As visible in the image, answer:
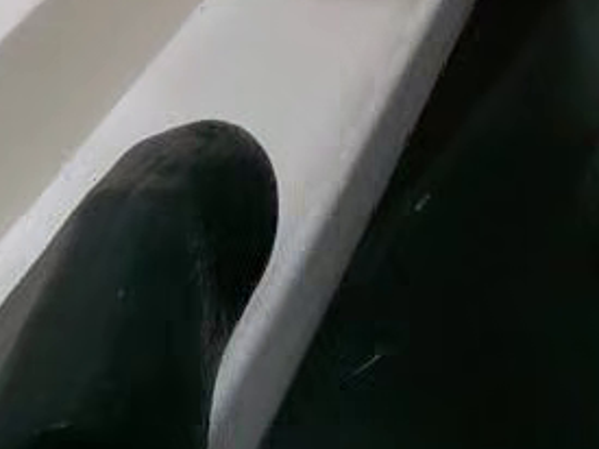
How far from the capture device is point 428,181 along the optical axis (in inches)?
6.51

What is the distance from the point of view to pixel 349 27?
18.6cm

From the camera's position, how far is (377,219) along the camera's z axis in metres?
0.16

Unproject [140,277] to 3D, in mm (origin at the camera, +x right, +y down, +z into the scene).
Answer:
(-12, 4, 70)

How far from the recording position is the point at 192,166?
8.7 cm

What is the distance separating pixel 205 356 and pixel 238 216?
1.8cm

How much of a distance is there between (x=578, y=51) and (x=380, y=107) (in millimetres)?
74

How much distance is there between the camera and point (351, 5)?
190mm

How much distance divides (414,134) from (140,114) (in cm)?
5.3

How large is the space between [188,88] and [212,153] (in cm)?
8.5

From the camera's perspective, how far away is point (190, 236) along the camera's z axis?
0.08m

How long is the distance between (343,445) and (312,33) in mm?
89

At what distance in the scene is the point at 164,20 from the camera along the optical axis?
6.95 inches

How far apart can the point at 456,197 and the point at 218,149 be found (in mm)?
80

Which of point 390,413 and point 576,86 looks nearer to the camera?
point 390,413

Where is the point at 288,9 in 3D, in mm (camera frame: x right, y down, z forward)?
(-2, -47, 189)

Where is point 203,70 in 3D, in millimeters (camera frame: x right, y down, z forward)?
(-19, -31, 176)

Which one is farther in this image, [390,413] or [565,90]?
[565,90]

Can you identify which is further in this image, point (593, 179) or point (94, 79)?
point (94, 79)

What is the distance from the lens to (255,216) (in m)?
0.10

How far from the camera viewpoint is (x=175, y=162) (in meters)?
0.09
